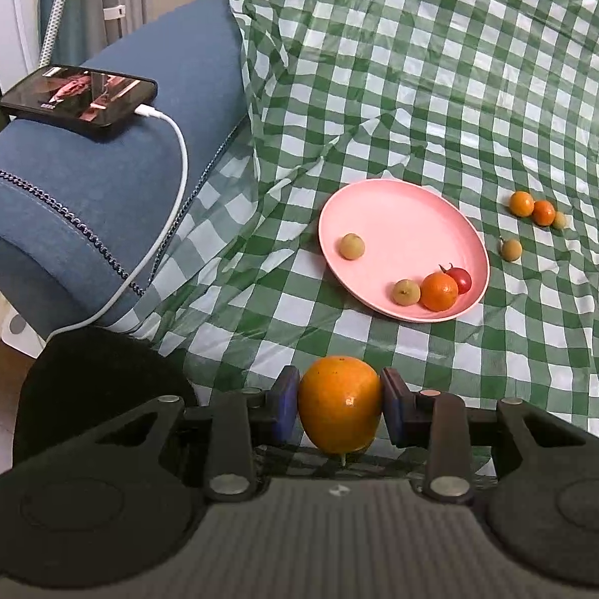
- Would a gripper nudging the orange tomato at (543, 214) straight to the image's vertical midline push it left or right?
= left
- If you extend the line from the black smartphone at (84, 100) through the round orange citrus fruit at (339, 389) beyond the round orange citrus fruit at (339, 389), does it keep heading left or right horizontally?
= right
- If the black smartphone at (84, 100) should be pushed away from the orange tomato at (543, 214), do the fingers go on its right or left side in the camera image?
= right
- If the goal is to get the round pink plastic plate at (409, 228) nearer the photo's vertical midline, should I tap its right or left side?
= right
